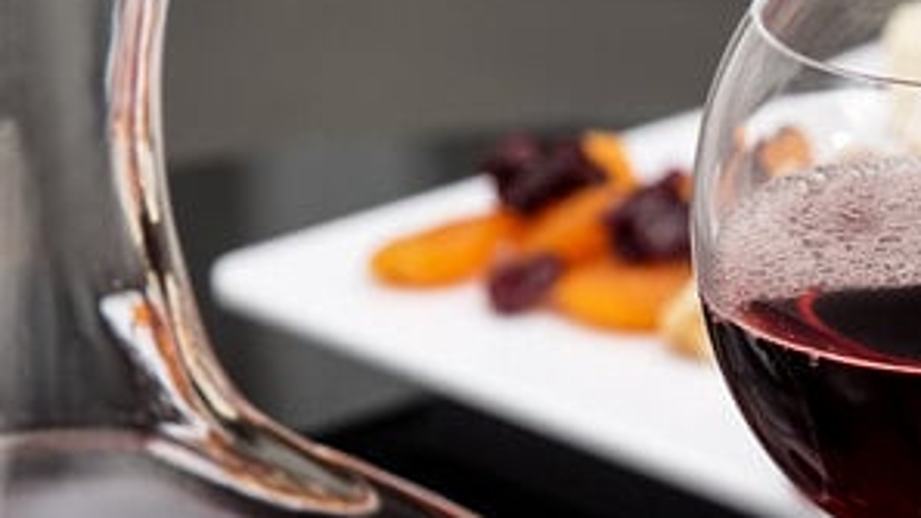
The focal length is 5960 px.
- i need the depth for the dried apricot at pixel [441, 252]
No need to be exact.
- 1.2 m.
